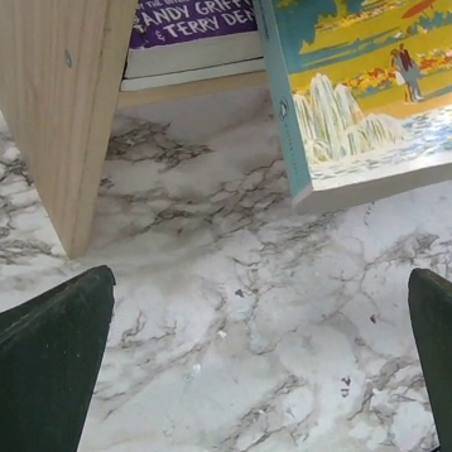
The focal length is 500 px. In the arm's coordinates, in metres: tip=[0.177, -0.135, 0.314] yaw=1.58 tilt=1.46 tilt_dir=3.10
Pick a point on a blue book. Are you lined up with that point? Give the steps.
Blue book: at (395, 11)
Spot straight below the gripper: (121, 436)
Error right in the picture ≈ 0.063 m
Error up in the picture ≈ 0.151 m
Picture right, in the arm's axes = (cos(yaw), sin(yaw)) = (cos(1.58), sin(1.58)) = (-0.009, 1.000)
Picture up, in the arm's axes = (-sin(yaw), cos(yaw)) = (-1.000, -0.009)
Move = error right * picture right + error up * picture up = 0.063 * (-0.009, 1.000) + 0.151 * (-1.000, -0.009) = (-0.152, 0.062) m
Target = tip + move = (0.177, -0.135) + (-0.152, 0.062) = (0.025, -0.073) m
Distance to move = sqrt((-0.152)^2 + 0.062^2) = 0.164 m
Lined up (within 0.02 m)? 0.164 >= 0.02, so no
